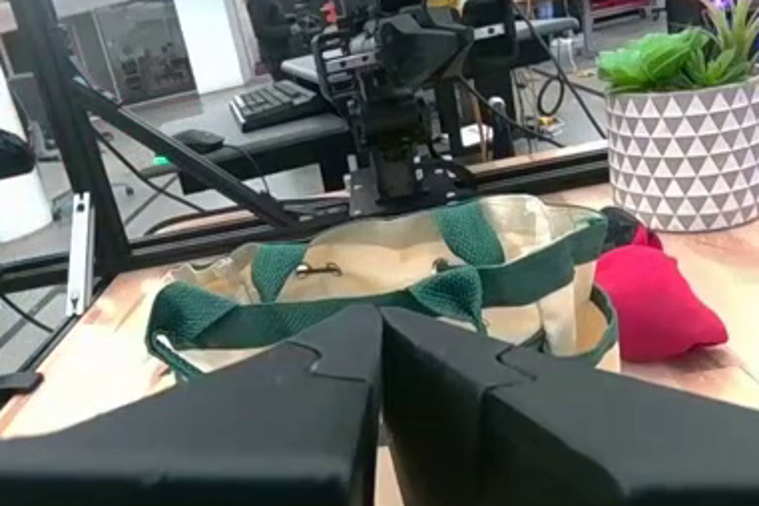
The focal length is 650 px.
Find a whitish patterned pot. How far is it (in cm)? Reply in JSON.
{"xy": [690, 138], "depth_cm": 53.4}
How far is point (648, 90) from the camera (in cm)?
56.6
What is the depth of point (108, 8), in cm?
455.5
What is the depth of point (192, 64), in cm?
478.1
